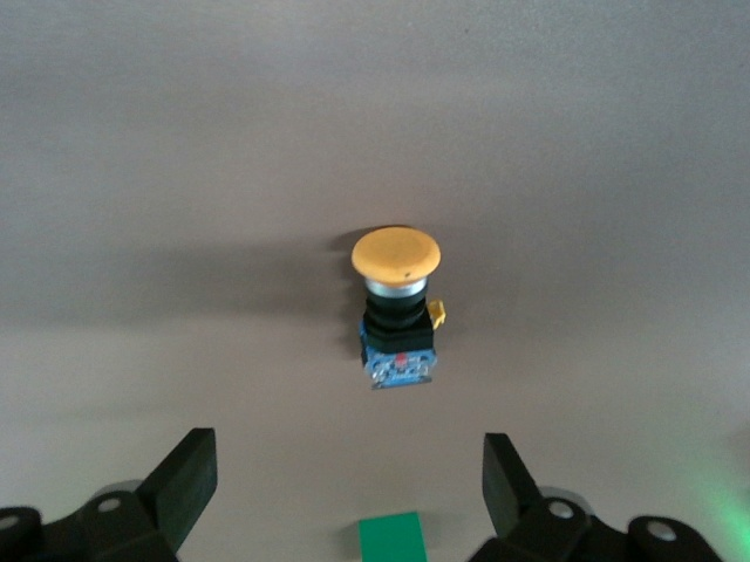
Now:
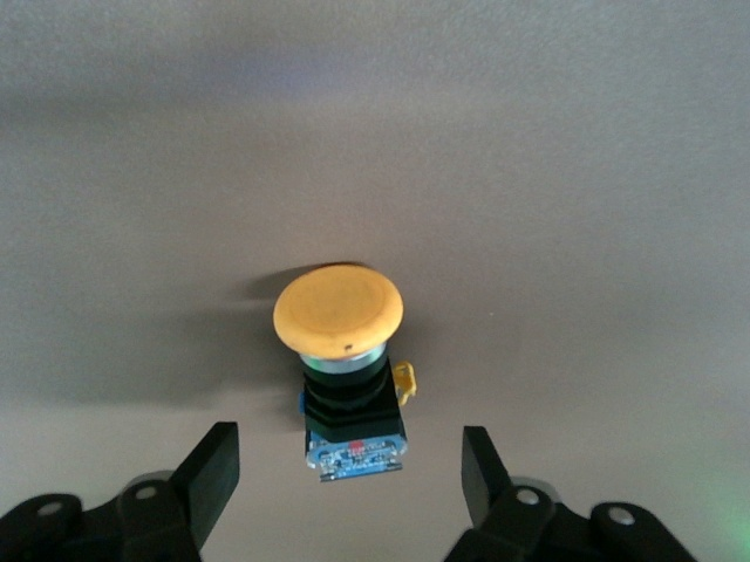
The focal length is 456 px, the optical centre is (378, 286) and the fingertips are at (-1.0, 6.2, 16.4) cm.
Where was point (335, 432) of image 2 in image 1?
[387, 345]
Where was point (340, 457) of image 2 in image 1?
[388, 367]
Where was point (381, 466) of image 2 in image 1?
[416, 378]
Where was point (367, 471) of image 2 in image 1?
[406, 381]
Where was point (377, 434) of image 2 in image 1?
[417, 349]
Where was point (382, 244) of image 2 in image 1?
[424, 213]
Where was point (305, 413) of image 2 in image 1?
[365, 333]
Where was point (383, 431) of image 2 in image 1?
[422, 346]
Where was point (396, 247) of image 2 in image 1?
[433, 216]
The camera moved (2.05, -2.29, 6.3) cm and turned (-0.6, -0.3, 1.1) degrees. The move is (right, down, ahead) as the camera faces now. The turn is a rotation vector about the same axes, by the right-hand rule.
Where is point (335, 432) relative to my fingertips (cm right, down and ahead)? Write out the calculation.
Same point in image 1: (387, 345)
Lens distortion: small
With the camera's turn undone = (387, 345) rotated by (0.6, 0.3, -1.1) degrees = (390, 340)
Shift in y = 340 − 432 = -92 px
Pixels from centre = 340 − 286 = 54 px
Depth = (focal length × move down − pixels from centre × move ahead) / shift = (456 × (-2.29) − 54 × 6.3) / (-92) = (-1044.24 − 340.2) / (-92) = -1384.44 / (-92) = 15.0 cm
Right of the camera = (x − centre x) × depth / focal length = (335 − 378) × 15.0 / 456 = -1.4 cm
Down from the camera = (y − centre y) × depth / focal length = (432 − 286) × 15.0 / 456 = 4.8 cm
From the fingertips = (right, down, depth) − fingertips = (-1.4, 4.8, 15.0) − (-1.0, 6.2, 16.4) = (-0.4, -1.4, -1.4) cm
Would closing now pinch that exact spot? maybe
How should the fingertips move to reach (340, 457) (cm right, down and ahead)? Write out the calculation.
Same point in image 1: (388, 367)
Lens distortion: small
With the camera's turn undone = (388, 367) rotated by (0.6, 0.3, -1.1) degrees = (392, 362)
Shift in y = 362 − 457 = -95 px
Pixels from centre = 362 − 286 = 76 px
Depth = (focal length × move down − pixels from centre × move ahead) / shift = (456 × (-2.29) − 76 × 6.3) / (-95) = (-1044.24 − 478.8) / (-95) = -1523.04 / (-95) = 16.0 cm
Right of the camera = (x − centre x) × depth / focal length = (340 − 378) × 16.0 / 456 = -1.3 cm
Down from the camera = (y − centre y) × depth / focal length = (457 − 286) × 16.0 / 456 = 6.0 cm
From the fingertips = (right, down, depth) − fingertips = (-1.3, 6.0, 16.0) − (-1.0, 6.2, 16.4) = (-0.3, -0.2, -0.4) cm
Would closing now pinch that exact spot? yes
